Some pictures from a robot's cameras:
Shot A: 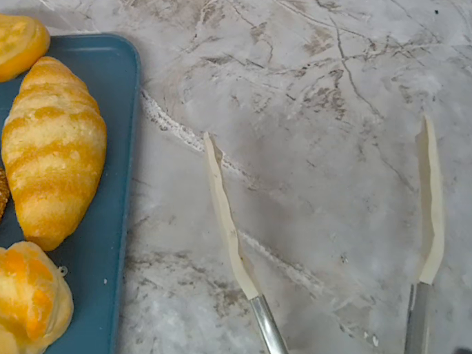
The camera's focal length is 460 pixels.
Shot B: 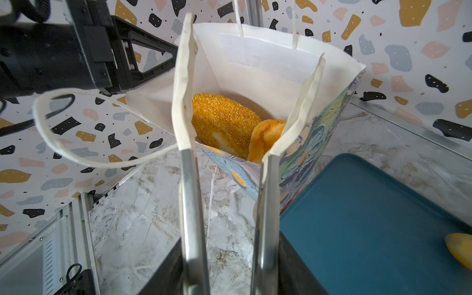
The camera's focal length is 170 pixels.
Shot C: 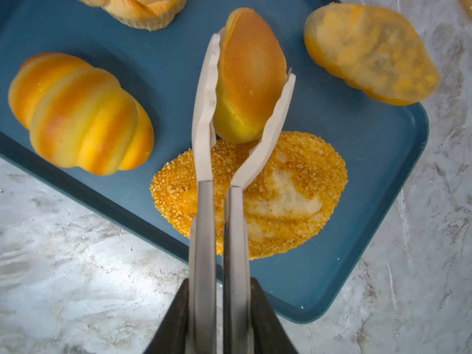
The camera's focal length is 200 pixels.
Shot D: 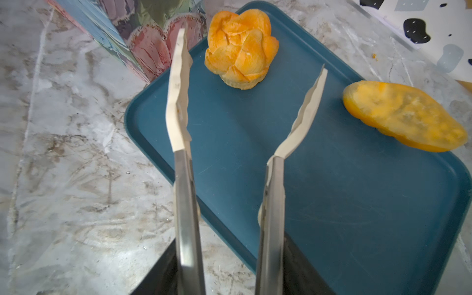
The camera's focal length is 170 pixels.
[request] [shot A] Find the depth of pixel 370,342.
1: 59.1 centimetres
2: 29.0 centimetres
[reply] 2: 29.0 centimetres
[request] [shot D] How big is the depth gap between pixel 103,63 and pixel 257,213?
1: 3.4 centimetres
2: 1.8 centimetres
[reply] 1: 3.4 centimetres
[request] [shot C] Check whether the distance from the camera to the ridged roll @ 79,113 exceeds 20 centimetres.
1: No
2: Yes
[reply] 1: No
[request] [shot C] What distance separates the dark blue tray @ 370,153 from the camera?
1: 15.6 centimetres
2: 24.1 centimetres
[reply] 2: 24.1 centimetres
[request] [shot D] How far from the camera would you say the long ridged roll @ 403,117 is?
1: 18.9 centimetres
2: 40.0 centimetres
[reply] 1: 18.9 centimetres
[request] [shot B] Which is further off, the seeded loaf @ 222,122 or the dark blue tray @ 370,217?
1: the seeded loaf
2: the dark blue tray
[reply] 2: the dark blue tray
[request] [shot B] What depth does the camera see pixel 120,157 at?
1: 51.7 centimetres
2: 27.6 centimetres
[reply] 1: 51.7 centimetres
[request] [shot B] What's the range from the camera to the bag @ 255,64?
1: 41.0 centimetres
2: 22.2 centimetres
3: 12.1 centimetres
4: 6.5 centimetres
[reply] 2: 22.2 centimetres
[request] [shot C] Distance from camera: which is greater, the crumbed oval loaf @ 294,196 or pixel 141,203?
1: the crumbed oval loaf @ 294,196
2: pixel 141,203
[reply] 2: pixel 141,203
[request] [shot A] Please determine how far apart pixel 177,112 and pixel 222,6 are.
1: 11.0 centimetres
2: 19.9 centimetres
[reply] 1: 11.0 centimetres
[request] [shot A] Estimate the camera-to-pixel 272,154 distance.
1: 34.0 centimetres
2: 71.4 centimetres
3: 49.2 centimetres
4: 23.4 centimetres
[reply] 1: 34.0 centimetres
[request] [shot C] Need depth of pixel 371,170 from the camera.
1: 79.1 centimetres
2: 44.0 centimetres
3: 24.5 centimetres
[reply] 3: 24.5 centimetres
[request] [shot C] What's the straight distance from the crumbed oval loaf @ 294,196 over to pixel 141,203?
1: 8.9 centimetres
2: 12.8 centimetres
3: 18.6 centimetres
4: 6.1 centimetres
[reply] 2: 12.8 centimetres
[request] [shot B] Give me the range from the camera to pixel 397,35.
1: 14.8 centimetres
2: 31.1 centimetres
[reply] 2: 31.1 centimetres
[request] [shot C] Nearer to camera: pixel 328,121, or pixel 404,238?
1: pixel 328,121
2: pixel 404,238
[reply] 1: pixel 328,121
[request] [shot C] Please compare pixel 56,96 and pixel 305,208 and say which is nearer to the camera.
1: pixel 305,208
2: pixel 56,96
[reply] 2: pixel 56,96
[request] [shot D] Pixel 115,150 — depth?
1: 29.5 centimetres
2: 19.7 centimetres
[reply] 2: 19.7 centimetres
